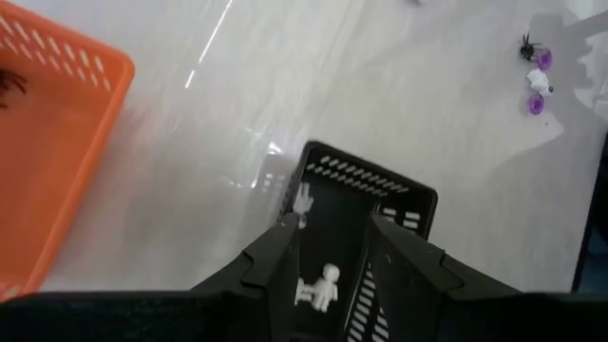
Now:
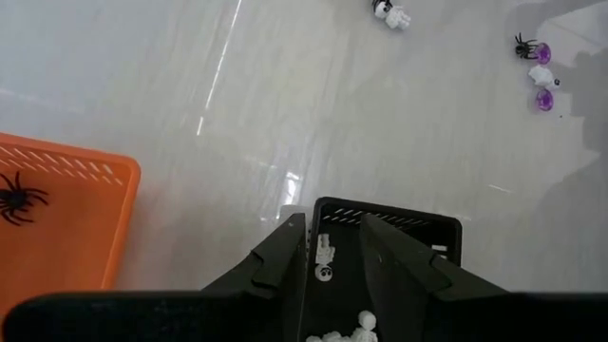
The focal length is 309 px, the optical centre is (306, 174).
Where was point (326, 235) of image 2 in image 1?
[307, 184]
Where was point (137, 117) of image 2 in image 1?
[135, 24]
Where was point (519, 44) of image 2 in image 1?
[525, 44]
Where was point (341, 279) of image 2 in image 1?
[313, 230]
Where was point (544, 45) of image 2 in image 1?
[548, 51]
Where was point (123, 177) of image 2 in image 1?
[112, 78]
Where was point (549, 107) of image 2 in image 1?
[538, 112]
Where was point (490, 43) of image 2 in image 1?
[499, 37]
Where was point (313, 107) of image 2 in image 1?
[317, 58]
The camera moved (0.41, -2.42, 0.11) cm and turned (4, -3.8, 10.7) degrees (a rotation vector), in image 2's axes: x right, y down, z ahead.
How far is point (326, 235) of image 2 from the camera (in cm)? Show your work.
Match in image 1: (307, 184)
Lens distortion: small
With the camera's turn undone = (307, 184) rotated by (-4, 3.8, -10.7) degrees = (331, 203)
Parallax in y = 203 - 235 = -32 px
Pixels from centre = 203 - 174 = 29 px
Depth = (focal length * move down - pixels from centre * move ahead) / parallax = (309 * (-2.42) - 29 * 0.11) / (-32) = (-747.78 - 3.19) / (-32) = -750.97 / (-32) = 23.5 cm
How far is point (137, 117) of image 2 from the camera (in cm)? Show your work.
Match in image 1: (135, 24)
Lens distortion: small
With the camera's turn undone = (135, 24) rotated by (-4, 3.8, -10.7) degrees = (144, 84)
Parallax in y = 84 - 117 = -33 px
Pixels from centre = 84 - 174 = -90 px
Depth = (focal length * move down - pixels from centre * move ahead) / parallax = (309 * (-2.42) - (-90) * 0.11) / (-33) = (-747.78 - (-9.9)) / (-33) = -737.88 / (-33) = 22.4 cm
